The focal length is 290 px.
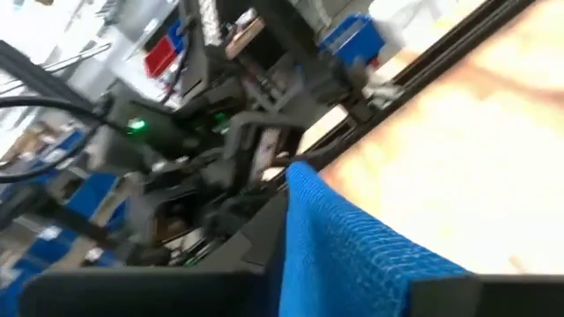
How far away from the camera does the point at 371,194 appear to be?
463mm

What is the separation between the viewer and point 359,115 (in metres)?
0.554

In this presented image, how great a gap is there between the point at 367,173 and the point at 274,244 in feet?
1.498

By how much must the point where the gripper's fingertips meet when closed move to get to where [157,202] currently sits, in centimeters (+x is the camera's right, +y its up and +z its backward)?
(-9.9, -1.2, -9.0)

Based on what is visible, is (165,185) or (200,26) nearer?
(165,185)

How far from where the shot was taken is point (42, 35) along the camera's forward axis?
3543 mm

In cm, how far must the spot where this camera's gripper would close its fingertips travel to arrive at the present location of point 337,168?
47.0

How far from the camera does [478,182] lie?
35.1cm

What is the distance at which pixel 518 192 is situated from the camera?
313mm

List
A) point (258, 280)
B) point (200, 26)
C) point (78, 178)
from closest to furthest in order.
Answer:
point (258, 280) < point (200, 26) < point (78, 178)

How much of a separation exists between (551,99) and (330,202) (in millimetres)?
412

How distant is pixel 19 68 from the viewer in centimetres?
44.6

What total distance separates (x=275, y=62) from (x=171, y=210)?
10.155 ft

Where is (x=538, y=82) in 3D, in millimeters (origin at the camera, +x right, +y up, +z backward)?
(341, 103, -376)

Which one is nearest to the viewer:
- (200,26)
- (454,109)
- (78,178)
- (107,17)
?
(200,26)

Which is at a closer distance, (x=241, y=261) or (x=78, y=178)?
(x=241, y=261)

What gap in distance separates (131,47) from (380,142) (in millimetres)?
4789

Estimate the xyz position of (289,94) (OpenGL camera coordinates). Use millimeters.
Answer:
(58, 599, -2632)

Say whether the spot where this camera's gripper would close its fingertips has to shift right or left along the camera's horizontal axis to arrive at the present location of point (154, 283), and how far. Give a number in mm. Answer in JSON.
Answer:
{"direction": "left", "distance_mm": 26}

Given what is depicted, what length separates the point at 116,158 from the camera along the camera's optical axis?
23.3 cm

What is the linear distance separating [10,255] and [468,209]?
11.715 ft

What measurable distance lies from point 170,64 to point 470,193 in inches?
151.37

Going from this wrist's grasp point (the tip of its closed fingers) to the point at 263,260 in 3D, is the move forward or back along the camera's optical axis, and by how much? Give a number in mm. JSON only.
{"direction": "back", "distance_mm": 49}

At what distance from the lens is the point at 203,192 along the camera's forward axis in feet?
0.742

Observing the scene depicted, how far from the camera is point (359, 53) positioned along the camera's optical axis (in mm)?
1866

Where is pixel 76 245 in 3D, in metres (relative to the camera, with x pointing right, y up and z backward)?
(-2.106, -0.873, -2.868)

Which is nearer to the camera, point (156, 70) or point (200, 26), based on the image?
point (200, 26)
